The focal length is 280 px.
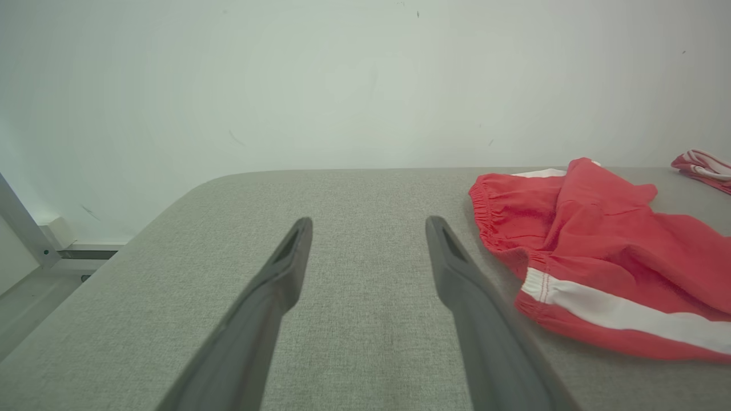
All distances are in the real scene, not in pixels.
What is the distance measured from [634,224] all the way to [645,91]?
545 mm

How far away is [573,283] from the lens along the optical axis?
0.19 metres

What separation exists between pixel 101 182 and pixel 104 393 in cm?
72.0

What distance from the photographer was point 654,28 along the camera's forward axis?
1.669ft

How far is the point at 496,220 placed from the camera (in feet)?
0.95

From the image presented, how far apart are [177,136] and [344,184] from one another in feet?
1.52

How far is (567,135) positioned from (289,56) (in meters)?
0.63

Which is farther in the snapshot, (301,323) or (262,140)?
(262,140)

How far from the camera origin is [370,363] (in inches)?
7.69

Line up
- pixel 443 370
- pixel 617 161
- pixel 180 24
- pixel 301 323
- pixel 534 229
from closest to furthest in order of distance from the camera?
1. pixel 443 370
2. pixel 301 323
3. pixel 534 229
4. pixel 180 24
5. pixel 617 161

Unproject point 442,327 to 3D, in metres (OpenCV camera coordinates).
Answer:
(0.060, 0.085, 0.213)

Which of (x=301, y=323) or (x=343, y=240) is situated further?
(x=343, y=240)

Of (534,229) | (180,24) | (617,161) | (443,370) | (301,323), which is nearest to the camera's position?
(443,370)

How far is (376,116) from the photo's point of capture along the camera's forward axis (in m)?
0.60

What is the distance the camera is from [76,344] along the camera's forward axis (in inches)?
8.48

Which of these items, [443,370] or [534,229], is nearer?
[443,370]

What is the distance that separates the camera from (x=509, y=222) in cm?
29.4

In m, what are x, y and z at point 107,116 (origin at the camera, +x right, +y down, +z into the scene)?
(-0.583, -0.228, 0.599)

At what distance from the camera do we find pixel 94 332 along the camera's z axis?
22.4 centimetres

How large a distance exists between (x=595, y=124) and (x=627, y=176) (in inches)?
9.31

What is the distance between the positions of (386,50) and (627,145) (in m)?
0.60

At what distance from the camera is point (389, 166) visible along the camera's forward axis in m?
0.66

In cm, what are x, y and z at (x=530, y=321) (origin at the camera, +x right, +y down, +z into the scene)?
(13.0, 8.2, 21.4)
